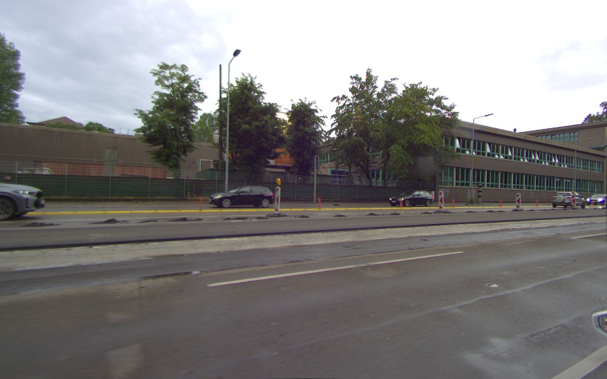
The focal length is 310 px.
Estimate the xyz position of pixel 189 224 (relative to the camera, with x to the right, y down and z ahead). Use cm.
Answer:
(-368, 101, 989)

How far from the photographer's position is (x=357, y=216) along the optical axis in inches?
553

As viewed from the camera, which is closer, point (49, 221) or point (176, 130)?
point (49, 221)

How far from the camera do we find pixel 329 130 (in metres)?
32.1

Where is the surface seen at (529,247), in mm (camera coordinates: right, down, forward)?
(6006, 1428, 8345)

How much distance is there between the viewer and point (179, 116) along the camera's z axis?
2612 cm

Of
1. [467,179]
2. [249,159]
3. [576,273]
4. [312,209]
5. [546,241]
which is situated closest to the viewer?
[576,273]

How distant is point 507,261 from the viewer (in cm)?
662

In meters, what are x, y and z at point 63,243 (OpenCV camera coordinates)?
(-5.38, 1.11, 6.90)

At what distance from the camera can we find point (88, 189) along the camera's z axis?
2161cm

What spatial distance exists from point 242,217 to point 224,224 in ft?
6.38

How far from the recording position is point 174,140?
25958mm

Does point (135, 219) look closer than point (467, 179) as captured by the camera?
Yes

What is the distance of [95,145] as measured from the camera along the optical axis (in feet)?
126

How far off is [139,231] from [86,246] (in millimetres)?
1687

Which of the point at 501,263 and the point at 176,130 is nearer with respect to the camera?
the point at 501,263

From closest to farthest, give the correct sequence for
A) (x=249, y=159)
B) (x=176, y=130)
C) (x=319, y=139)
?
(x=176, y=130) < (x=249, y=159) < (x=319, y=139)

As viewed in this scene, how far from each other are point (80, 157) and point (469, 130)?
1992 inches

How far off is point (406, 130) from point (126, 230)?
33.6 meters

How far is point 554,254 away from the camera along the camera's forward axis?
7.56 metres

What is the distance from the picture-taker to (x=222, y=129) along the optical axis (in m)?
27.4

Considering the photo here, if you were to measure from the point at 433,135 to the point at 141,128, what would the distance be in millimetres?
27029

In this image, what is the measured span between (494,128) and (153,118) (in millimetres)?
45375
